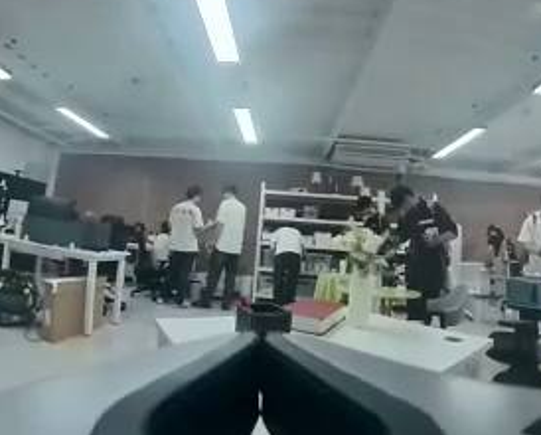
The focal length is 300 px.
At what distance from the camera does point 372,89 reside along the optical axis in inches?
132.58

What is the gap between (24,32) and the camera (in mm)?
2207

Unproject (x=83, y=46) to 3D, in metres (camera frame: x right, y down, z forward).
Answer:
(-2.016, -1.825, 2.576)

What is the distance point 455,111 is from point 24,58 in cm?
569.4

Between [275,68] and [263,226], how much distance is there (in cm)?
275.2

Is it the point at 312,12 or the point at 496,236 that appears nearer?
the point at 312,12

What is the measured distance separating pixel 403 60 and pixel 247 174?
10.558ft

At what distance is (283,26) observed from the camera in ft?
7.75

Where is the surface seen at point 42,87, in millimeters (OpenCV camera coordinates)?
(-3187, -1764, 3284)

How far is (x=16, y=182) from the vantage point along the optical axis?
414.0 cm

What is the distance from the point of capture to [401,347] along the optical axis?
75.6 centimetres

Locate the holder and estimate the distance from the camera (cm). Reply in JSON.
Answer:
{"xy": [265, 315], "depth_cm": 56.7}

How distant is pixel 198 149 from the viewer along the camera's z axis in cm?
522.1

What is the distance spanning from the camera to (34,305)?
2307mm

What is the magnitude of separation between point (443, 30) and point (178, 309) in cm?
432.0

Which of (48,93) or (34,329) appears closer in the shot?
(34,329)

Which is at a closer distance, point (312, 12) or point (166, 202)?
point (312, 12)

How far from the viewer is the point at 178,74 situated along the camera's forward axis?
10.052 ft
